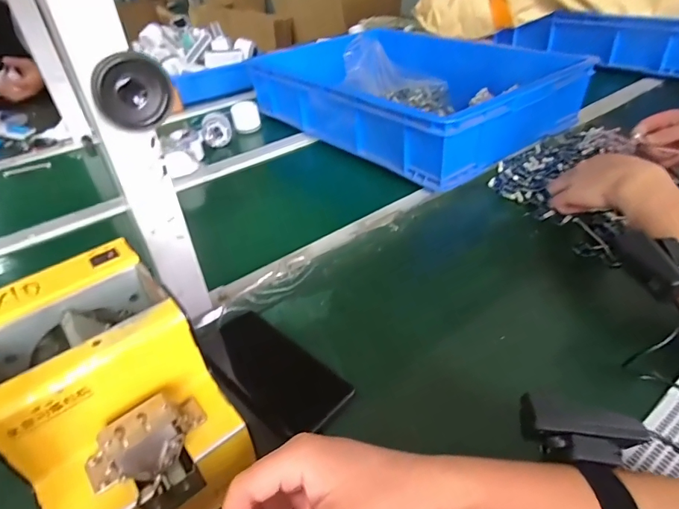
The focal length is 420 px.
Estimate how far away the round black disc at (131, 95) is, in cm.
30.9
